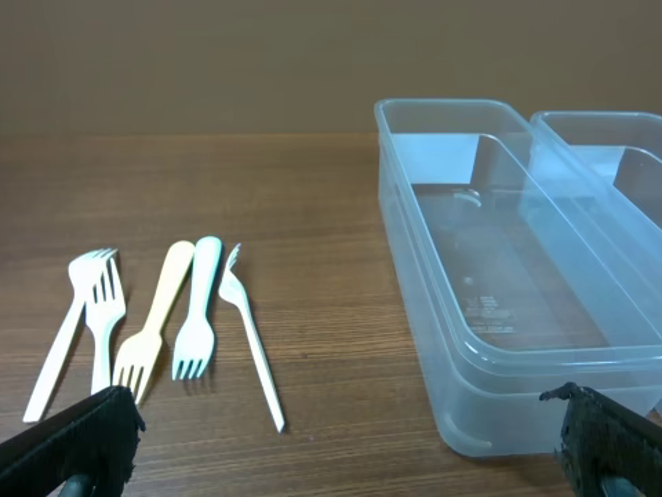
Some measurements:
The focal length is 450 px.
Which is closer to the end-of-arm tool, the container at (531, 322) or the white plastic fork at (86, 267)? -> The container
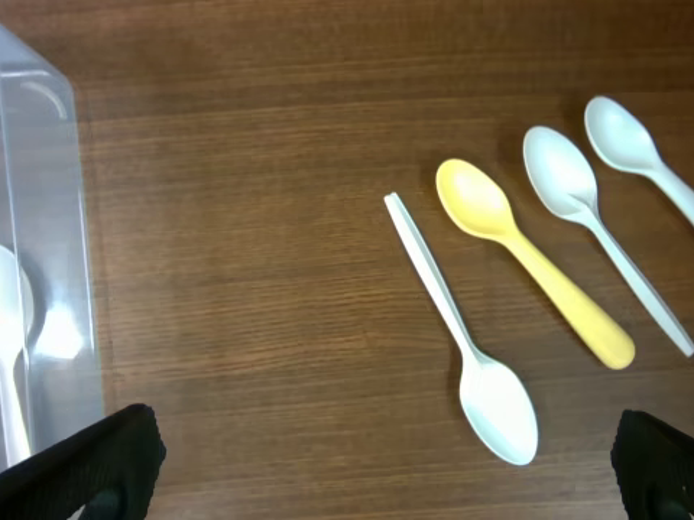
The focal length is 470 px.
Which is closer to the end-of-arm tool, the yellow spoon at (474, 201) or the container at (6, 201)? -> The yellow spoon
